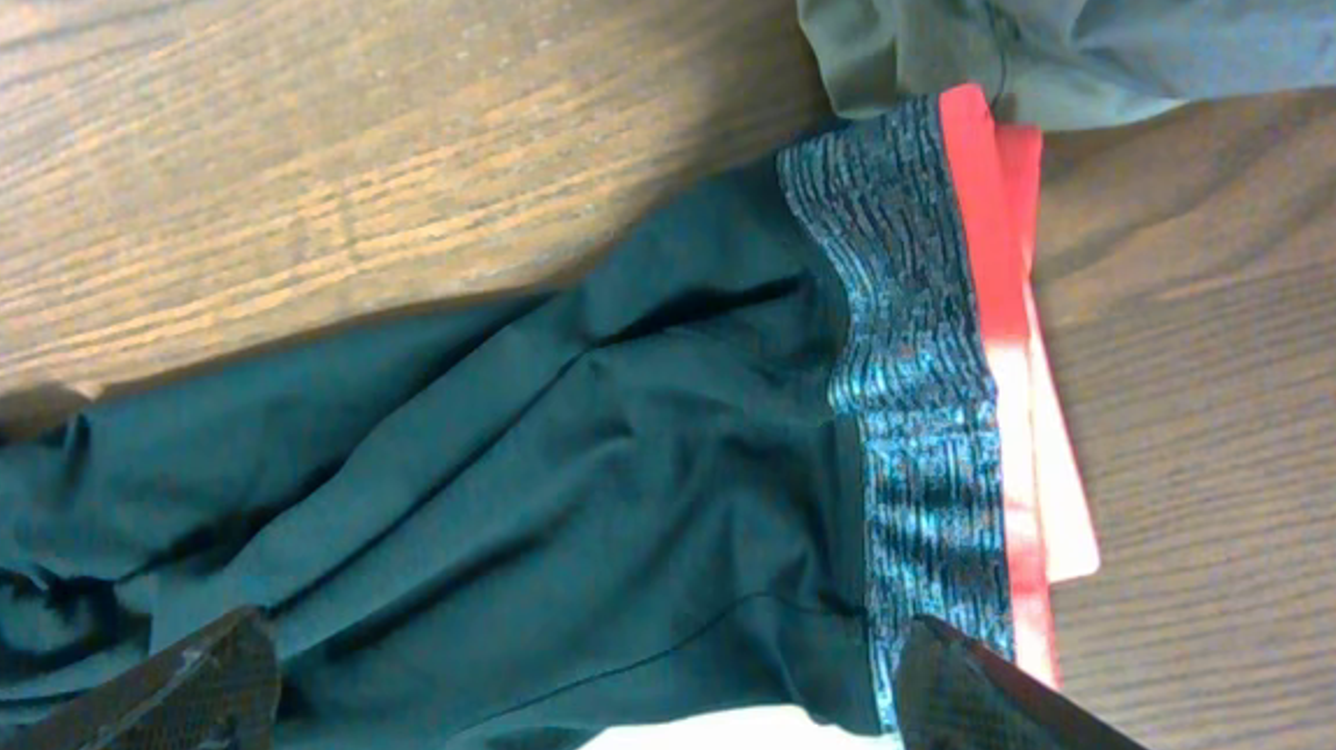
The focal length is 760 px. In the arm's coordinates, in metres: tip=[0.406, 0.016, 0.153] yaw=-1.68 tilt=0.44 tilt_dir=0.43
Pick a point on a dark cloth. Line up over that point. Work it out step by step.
Dark cloth: pixel (526, 493)
Going straight down, the gripper lands at: (702, 479)
Gap right in the image ~ -0.059 m
Gap up in the image ~ -0.006 m
Image right, in the arm's axes = (cos(yaw), sin(yaw)) = (cos(-1.68), sin(-1.68)) = (-0.109, -0.994)
Image up, in the arm's axes = (-sin(yaw), cos(yaw)) = (0.994, -0.109)
Move = gap right * image right + gap up * image up = -0.059 * (-0.109, -0.994) + (-0.006) * (0.994, -0.109) = (0.000, 0.059) m
New position = tip + move = (0.406, 0.016) + (0.000, 0.059) = (0.406, 0.075) m
Distance to move = sqrt(0.000**2 + 0.059**2) = 0.059 m
Lined up to begin with (within 0.02 m)? 0.059 >= 0.02, so no
